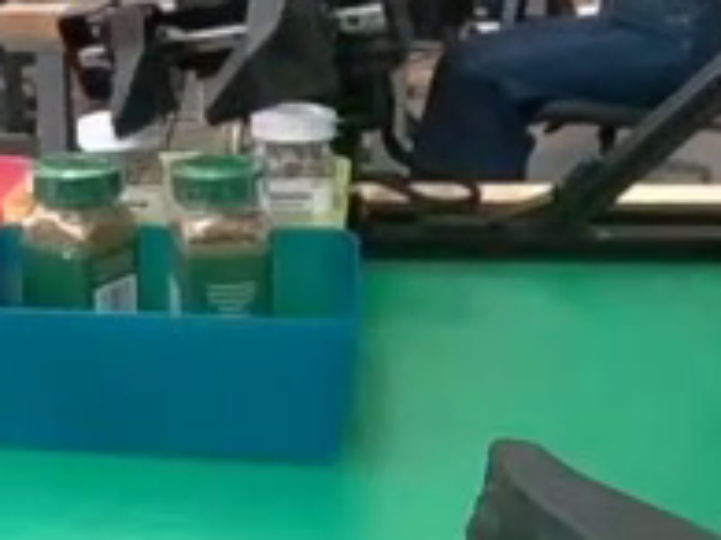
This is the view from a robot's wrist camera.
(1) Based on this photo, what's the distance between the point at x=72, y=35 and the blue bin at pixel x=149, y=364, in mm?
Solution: 241 mm or so.
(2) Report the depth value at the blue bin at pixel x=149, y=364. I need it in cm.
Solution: It's 50.7 cm away.
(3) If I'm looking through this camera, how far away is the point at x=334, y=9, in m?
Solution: Depth: 0.606 m.
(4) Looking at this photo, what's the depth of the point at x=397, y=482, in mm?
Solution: Around 517 mm.
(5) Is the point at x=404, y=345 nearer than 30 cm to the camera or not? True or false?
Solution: False
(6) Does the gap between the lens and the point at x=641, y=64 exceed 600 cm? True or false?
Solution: False
